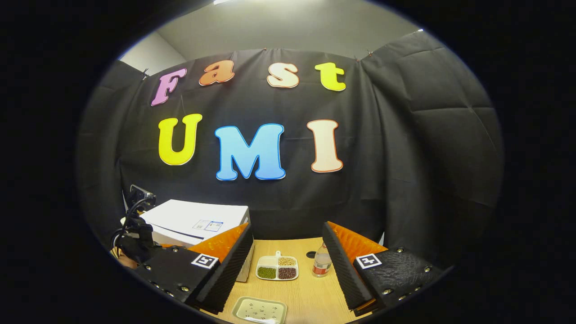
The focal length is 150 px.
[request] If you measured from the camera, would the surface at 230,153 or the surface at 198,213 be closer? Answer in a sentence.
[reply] Of the surface at 230,153 and the surface at 198,213, nearest the camera position is the surface at 198,213.
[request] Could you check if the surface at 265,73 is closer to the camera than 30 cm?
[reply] no
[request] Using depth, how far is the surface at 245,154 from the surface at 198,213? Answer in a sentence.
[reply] distance from the surface at 245,154 to the surface at 198,213 is roughly 37.8 cm
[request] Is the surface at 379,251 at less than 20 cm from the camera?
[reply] yes
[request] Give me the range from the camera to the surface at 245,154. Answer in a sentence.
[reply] The estimated depth of the surface at 245,154 from the camera is 66.3 cm.
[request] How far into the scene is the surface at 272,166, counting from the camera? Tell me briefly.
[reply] The surface at 272,166 sits 68.2 cm from the camera.
